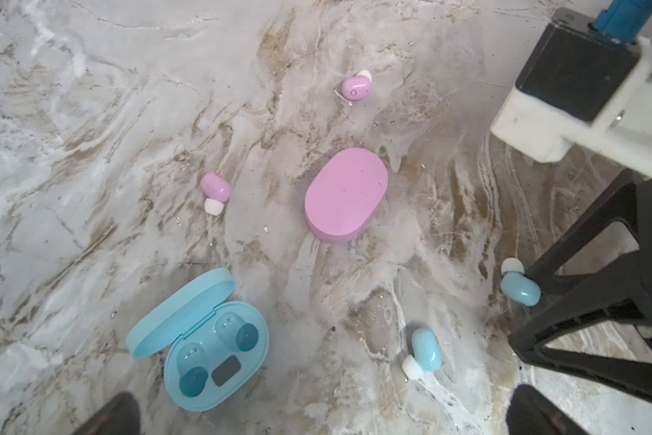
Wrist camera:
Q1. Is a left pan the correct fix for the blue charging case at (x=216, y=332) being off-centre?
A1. yes

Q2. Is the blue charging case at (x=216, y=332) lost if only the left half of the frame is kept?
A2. no

